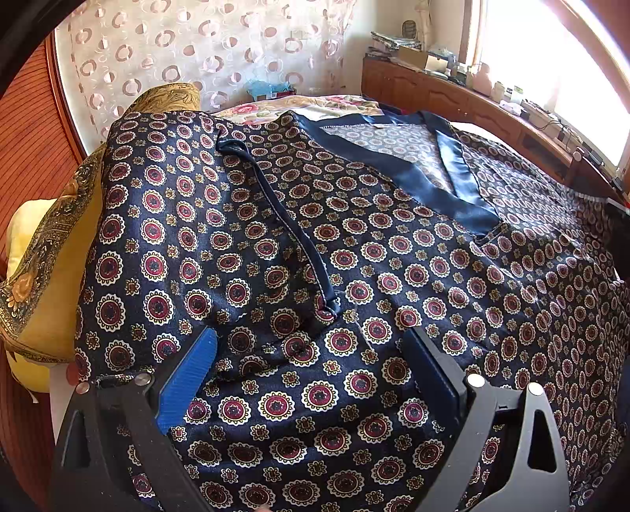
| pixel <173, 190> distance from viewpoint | 0.120 meters. |
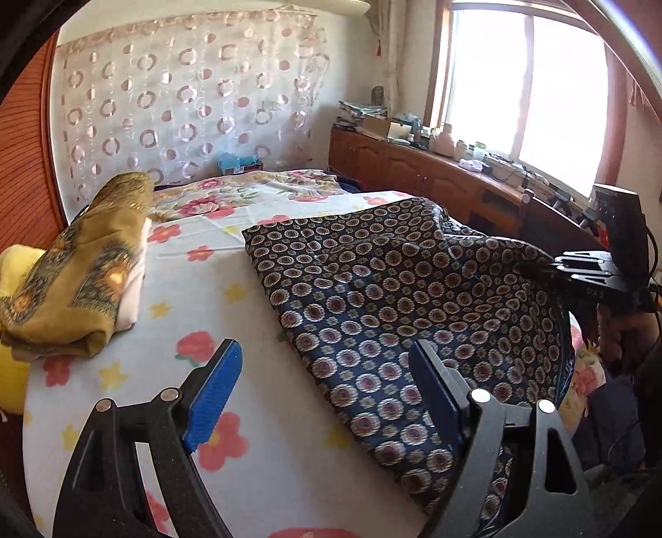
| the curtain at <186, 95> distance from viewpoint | 1.279 meters. |
